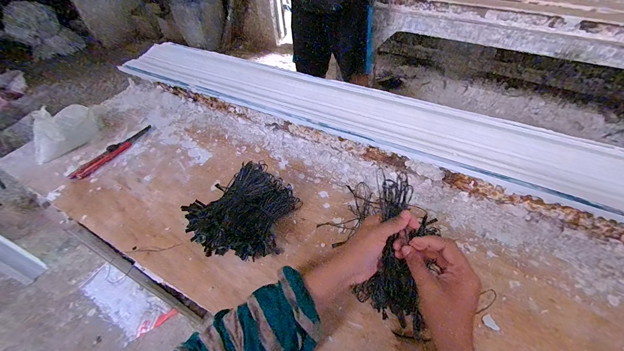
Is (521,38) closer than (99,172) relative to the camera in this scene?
No

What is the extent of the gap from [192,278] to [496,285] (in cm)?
47.0

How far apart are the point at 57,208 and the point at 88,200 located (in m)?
0.068

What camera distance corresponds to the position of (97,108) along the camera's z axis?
0.691 m

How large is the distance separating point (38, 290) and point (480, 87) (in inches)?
117.40

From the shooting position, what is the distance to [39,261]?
4.252 feet

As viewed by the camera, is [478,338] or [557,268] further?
[557,268]

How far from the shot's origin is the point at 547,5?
1.058m

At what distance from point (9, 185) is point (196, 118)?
144.2cm

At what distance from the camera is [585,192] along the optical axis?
437 millimetres

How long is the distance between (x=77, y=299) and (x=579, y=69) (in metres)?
3.199

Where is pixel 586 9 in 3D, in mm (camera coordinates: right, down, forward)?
(1037, -624, 1010)

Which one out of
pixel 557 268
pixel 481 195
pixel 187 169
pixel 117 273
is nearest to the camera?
pixel 557 268

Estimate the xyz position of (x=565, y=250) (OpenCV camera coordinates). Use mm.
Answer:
(413, 122, 437)

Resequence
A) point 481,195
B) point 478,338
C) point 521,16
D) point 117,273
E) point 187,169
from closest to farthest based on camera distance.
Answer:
point 478,338 < point 481,195 < point 187,169 < point 521,16 < point 117,273

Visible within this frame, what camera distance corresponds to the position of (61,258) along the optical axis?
4.363 ft

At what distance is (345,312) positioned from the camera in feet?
1.282

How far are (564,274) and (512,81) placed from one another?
215.8cm

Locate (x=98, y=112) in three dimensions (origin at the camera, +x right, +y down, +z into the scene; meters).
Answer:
(-0.546, -0.161, 0.686)

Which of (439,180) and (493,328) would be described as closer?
(493,328)

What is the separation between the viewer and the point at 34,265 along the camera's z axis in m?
1.302

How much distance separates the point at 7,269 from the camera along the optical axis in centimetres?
125.3

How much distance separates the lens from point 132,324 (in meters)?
1.124
